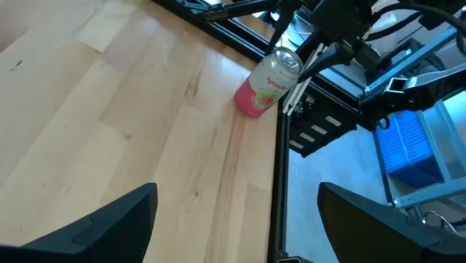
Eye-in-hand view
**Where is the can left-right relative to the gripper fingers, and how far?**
0.085 m right.

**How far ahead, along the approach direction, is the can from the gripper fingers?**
Around 0.328 m.

